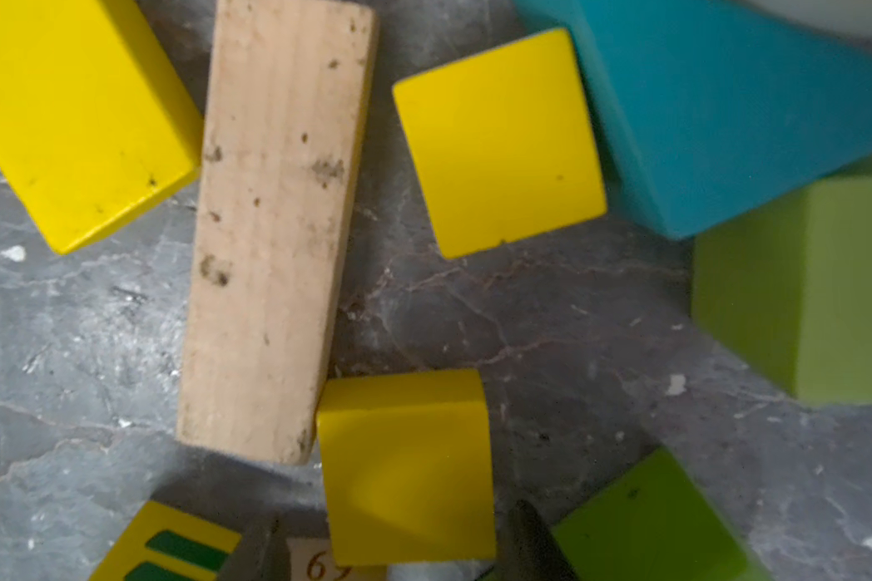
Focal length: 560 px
- Suppose the teal wedge and the bar swapped positions. From the camera's view, which side of the teal wedge would the bar sit on, left or right?
- right
- Gust hitting the bar on its centre-facing side: would it move left or right in the photo?
- left
- If the cube at (501,144) and the teal wedge were swept rightward together in the camera's view, which of the teal wedge or the cube at (501,144) would be at the back, liable to be bumped from behind?
- the cube
